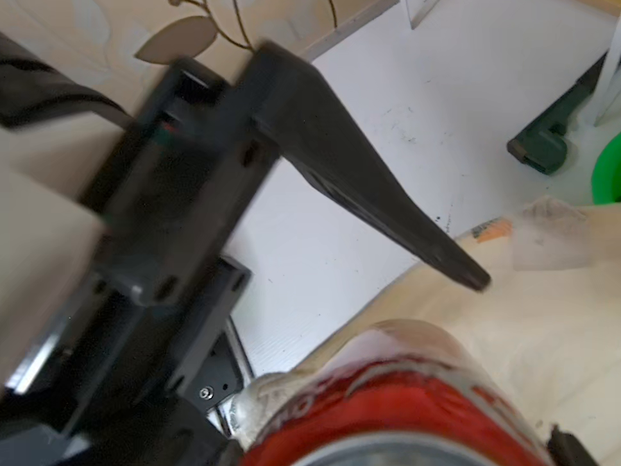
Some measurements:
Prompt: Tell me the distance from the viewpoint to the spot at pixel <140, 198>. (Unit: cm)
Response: about 11.7 cm

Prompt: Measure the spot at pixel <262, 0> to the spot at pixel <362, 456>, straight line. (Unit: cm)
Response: about 66.5 cm

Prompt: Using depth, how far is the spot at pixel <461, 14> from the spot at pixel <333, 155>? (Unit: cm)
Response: about 57.4 cm

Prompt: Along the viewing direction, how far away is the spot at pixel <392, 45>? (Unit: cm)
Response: about 59.8 cm

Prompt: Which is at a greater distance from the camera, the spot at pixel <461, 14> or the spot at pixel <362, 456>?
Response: the spot at pixel <461, 14>

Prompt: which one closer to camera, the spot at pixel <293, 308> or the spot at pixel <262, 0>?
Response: the spot at pixel <293, 308>

